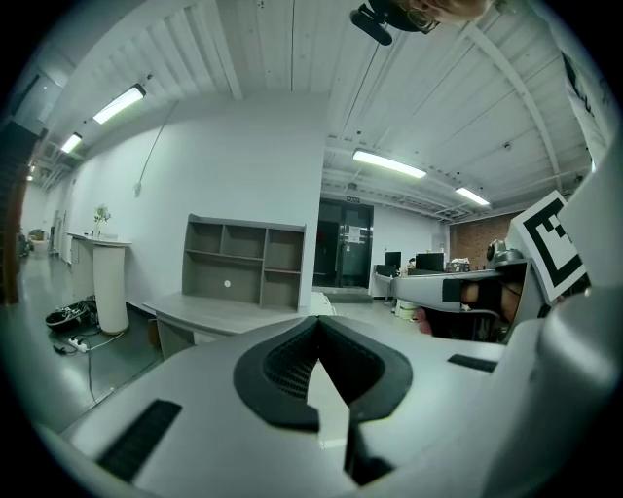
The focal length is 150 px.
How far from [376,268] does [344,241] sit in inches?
44.28

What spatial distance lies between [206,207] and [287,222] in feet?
2.193

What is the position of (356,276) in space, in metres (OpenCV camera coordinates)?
(1.241, 0.851, 3.938)

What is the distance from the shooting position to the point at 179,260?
3.135 ft

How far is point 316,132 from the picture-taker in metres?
1.141

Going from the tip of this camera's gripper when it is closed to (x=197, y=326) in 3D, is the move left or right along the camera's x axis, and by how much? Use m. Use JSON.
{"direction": "left", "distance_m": 0.577}

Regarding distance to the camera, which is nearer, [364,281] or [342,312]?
[342,312]

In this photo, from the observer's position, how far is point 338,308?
2990mm

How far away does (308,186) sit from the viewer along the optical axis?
3.641 feet

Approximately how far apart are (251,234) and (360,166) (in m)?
2.432

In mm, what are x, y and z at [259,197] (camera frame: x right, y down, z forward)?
(-402, -370, 1056)

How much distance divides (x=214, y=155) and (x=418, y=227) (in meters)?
5.159

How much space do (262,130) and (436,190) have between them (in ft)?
12.600

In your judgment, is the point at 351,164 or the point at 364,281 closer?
the point at 351,164

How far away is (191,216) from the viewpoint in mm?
885

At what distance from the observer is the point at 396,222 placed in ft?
13.055

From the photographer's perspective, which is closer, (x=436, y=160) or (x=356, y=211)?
(x=436, y=160)

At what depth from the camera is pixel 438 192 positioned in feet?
9.327

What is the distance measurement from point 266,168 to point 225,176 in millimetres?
343

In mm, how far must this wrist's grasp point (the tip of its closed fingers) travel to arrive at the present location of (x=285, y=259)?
972

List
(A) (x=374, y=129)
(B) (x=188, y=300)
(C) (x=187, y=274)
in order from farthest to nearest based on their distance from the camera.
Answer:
1. (A) (x=374, y=129)
2. (C) (x=187, y=274)
3. (B) (x=188, y=300)

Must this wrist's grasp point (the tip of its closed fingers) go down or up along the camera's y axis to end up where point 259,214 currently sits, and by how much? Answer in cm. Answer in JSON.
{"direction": "up", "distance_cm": 29.2}

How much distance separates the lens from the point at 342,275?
12.838 ft

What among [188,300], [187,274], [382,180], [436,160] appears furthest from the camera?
[382,180]

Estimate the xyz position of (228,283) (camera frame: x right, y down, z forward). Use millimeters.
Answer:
(-632, 283, 1005)

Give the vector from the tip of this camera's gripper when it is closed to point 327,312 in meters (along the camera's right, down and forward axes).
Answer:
(0.148, 0.618, 1.287)

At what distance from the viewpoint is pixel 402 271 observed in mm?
2798
